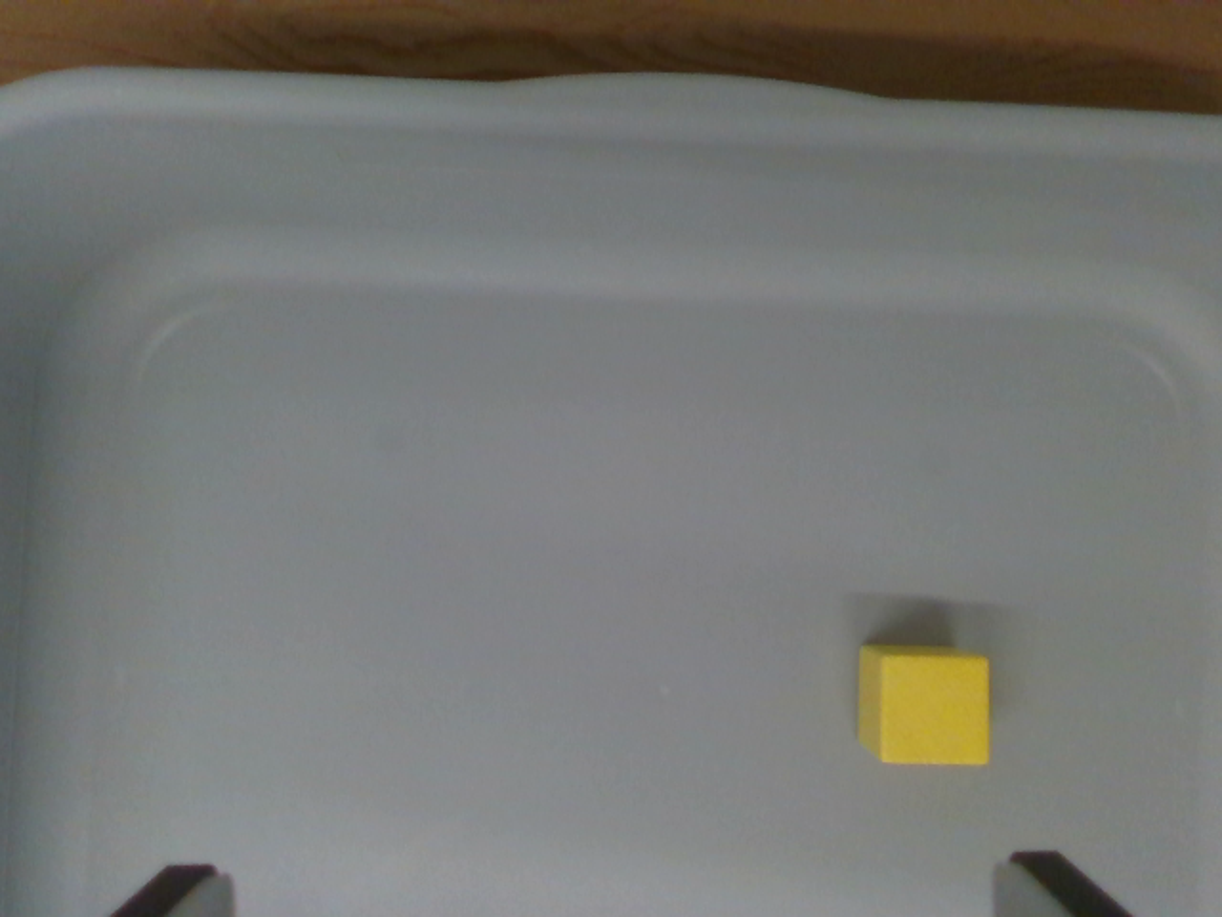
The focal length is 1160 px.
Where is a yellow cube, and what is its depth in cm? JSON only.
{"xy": [923, 696], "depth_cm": 47.9}
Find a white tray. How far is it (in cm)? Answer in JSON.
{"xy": [503, 440], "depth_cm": 52.2}
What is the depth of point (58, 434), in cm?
51.4
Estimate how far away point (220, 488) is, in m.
0.518
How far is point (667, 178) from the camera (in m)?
0.485
